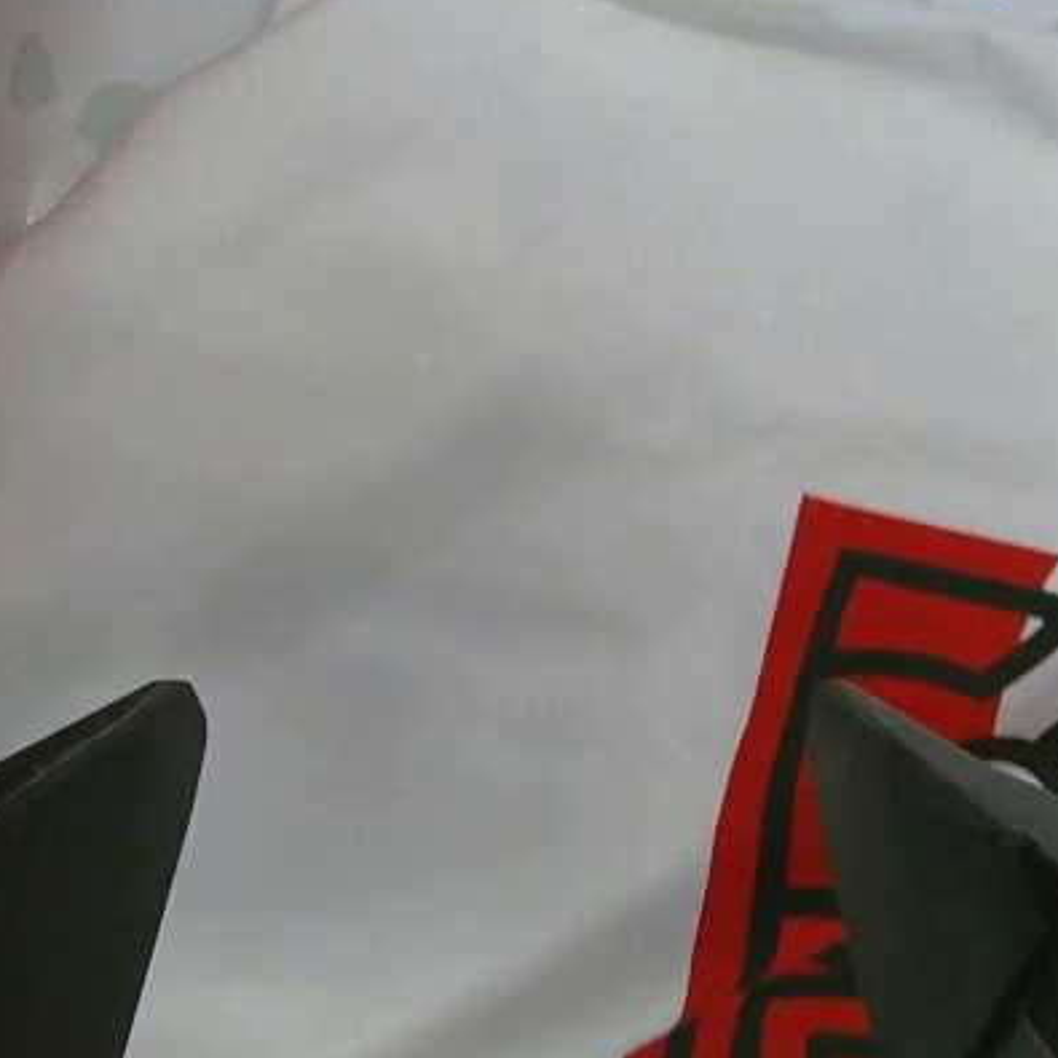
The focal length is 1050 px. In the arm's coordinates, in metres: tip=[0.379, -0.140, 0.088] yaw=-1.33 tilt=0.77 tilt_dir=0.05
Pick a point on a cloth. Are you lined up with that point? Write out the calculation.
Cloth: at (408, 405)
Spot straight below the gripper: (449, 618)
Offset right in the image ~ -0.009 m
Offset up in the image ~ 0.044 m
Image right, in the arm's axes = (cos(yaw), sin(yaw)) = (cos(-1.33), sin(-1.33)) = (0.238, -0.971)
Image up, in the arm's axes = (-sin(yaw), cos(yaw)) = (0.971, 0.238)
Move = offset right * image right + offset up * image up = -0.009 * (0.238, -0.971) + 0.044 * (0.971, 0.238) = (0.041, 0.019) m
Goal = tip + move = (0.379, -0.140) + (0.041, 0.019) = (0.420, -0.121) m
Distance to move = sqrt(0.041**2 + 0.019**2) = 0.045 m
Lined up (within 0.02 m)? 0.045 >= 0.02, so no
